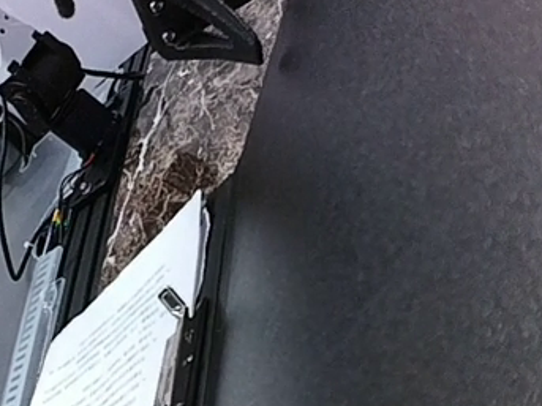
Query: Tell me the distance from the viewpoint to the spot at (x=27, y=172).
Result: I'd estimate 30.8 inches.
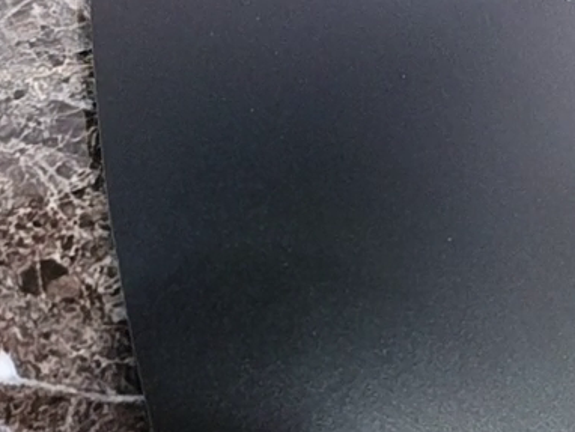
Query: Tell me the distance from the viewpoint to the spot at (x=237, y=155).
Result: I'd estimate 5.0 inches.
